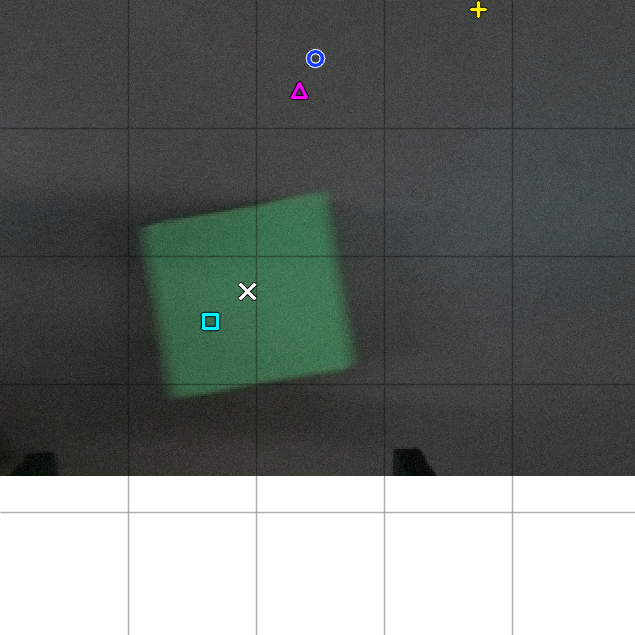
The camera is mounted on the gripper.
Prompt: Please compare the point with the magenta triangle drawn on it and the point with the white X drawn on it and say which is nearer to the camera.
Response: The point with the white X drawn on it.

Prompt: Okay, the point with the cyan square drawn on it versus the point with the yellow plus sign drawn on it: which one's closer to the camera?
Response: The point with the cyan square drawn on it.

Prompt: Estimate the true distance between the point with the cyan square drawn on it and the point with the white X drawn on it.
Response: 16 mm.

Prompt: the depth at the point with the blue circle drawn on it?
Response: 241 mm.

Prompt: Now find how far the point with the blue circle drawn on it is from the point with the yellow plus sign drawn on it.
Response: 70 mm.

